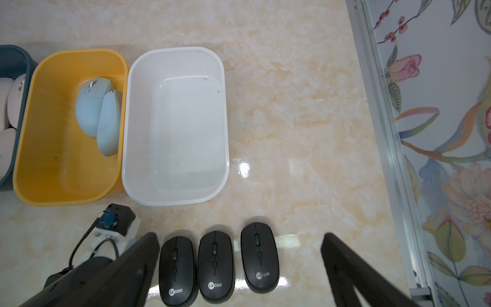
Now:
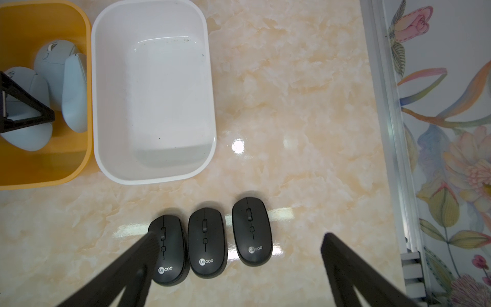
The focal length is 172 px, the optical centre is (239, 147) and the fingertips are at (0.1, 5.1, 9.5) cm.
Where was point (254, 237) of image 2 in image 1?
[262, 263]
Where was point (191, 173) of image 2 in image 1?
[205, 197]
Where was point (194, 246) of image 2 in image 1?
[203, 269]
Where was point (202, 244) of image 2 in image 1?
[212, 267]
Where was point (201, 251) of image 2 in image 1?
[210, 274]
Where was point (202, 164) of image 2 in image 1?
[215, 189]
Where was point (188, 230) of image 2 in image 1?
[199, 252]
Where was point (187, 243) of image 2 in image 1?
[197, 265]
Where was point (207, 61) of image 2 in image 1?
[223, 97]
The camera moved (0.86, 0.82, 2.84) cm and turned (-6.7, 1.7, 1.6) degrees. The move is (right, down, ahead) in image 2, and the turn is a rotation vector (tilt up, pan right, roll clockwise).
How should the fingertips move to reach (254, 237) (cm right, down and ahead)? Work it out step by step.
Same point in image 1: (262, 263)
Lens distortion: small
With the camera's turn undone = (262, 263) rotated by (6.7, -1.7, -1.6) degrees = (258, 235)
Disparity in x = 258 − 254 = 4 px, too small to triangulate
Depth by eye ≈ 25.6 cm
Right of the camera ≈ 2.2 cm
Down from the camera ≈ 12.6 cm
Offset = (right, down, depth) − fingertips = (2.2, 12.6, 25.6) − (0.1, 5.1, 9.5) = (2.1, 7.5, 16.1) cm
Between the fingers? no
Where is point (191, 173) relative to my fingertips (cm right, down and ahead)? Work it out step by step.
Same point in image 1: (205, 197)
Lens distortion: small, but non-square pixels can throw off triangulation
Depth by eye ≈ 22.7 cm
Right of the camera ≈ -6.4 cm
Down from the camera ≈ 3.1 cm
Offset = (right, down, depth) − fingertips = (-6.4, 3.1, 22.7) − (0.1, 5.1, 9.5) = (-6.5, -2.0, 13.2) cm
Between the fingers? no
